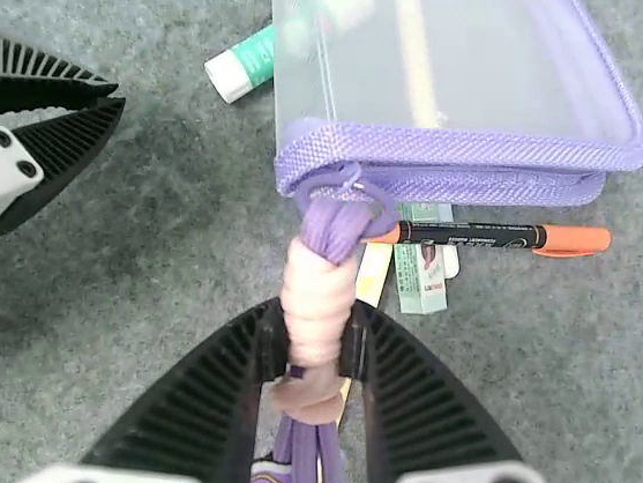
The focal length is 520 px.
How far are the orange-capped marker at pixel (488, 233) and the small green packet at pixel (421, 268) from each other?
1) 0.8 inches 2) 1.3 inches
2) 1.3 inches
The pale stick at pixel (373, 270) is how far from the camera?
1) 9.3 inches 2) 18.2 inches 3) 35.7 inches 4) 70.2 inches
1) 9.3 inches
Depth check: which is nearer the camera, the point at (178, 164) or the point at (42, 81)?
1) the point at (178, 164) 2) the point at (42, 81)
2) the point at (42, 81)
does the camera sit more than 19 inches from the orange-capped marker at pixel (488, 233)
1) No 2) Yes
1) No
The point at (458, 210) is less than 5 inches from camera, true?
1) No 2) Yes
1) No
What's the z-distance of the small green packet at pixel (421, 268) from the camera?
1) 5.9 inches 2) 8.9 inches
2) 8.9 inches
